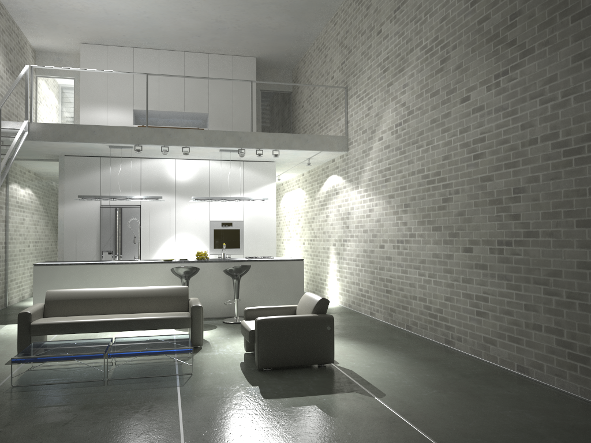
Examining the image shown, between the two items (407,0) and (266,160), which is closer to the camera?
(407,0)

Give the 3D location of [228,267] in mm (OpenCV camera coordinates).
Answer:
(-1143, 796, 8773)

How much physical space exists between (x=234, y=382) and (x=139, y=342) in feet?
4.10

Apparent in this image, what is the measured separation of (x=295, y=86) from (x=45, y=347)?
10.3 m

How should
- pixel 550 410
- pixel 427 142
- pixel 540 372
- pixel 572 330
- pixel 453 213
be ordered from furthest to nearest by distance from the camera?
pixel 427 142 > pixel 453 213 > pixel 540 372 > pixel 572 330 > pixel 550 410

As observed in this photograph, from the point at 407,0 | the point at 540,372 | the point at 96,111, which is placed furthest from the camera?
the point at 96,111

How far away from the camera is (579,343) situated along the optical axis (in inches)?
170

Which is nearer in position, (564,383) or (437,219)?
(564,383)

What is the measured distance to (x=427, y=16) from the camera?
6808mm

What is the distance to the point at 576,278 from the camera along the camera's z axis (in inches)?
171

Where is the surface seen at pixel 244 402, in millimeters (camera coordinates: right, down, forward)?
(-424, 1502, 4249)

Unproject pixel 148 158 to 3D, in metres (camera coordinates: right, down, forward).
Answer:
(-3.00, -1.29, 10.44)

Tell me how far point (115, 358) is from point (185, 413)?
6.61 feet

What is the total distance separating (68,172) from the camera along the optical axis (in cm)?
997

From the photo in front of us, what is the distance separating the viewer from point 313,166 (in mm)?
11894

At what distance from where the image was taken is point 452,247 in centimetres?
623

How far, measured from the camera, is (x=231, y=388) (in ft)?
15.2

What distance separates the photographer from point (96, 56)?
12174 millimetres

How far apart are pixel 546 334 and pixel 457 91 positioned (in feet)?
9.77

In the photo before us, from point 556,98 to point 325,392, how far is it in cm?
332

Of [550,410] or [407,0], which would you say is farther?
[407,0]

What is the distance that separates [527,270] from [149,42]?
10.3 metres

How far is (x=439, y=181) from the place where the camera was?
6.52 metres
